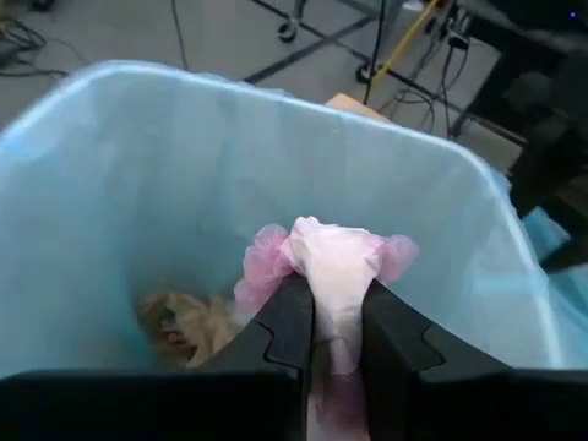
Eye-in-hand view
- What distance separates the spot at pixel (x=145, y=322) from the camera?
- 29.7 centimetres
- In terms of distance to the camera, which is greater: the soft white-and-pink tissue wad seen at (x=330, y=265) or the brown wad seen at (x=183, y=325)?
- the brown wad
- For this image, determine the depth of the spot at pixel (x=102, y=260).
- 23.3 centimetres
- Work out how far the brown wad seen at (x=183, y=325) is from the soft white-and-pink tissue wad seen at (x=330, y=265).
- 22.6 centimetres
